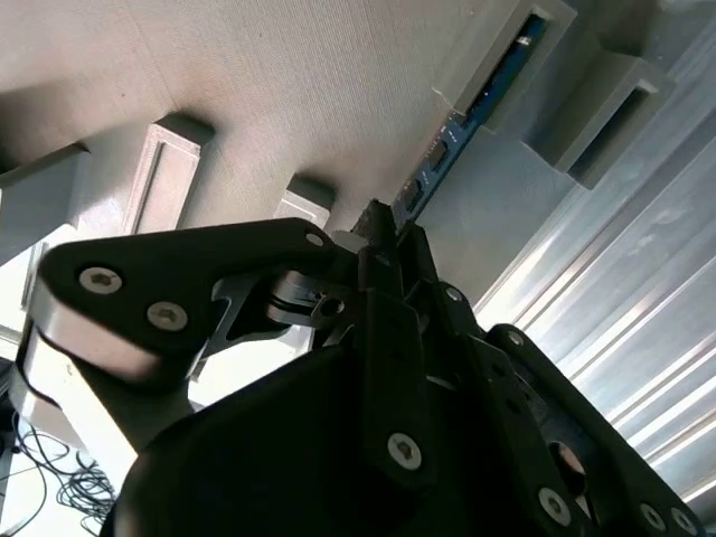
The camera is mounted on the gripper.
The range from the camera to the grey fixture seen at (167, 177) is 15.2 cm.
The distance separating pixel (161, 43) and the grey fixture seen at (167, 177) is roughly 4.2 cm.
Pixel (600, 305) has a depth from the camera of 19.1 cm.
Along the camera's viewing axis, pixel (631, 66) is 11.8 cm out.
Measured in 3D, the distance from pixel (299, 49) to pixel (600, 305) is 15.9 cm.
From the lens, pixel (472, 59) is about 12.6 cm away.
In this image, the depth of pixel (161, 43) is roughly 13.9 cm.
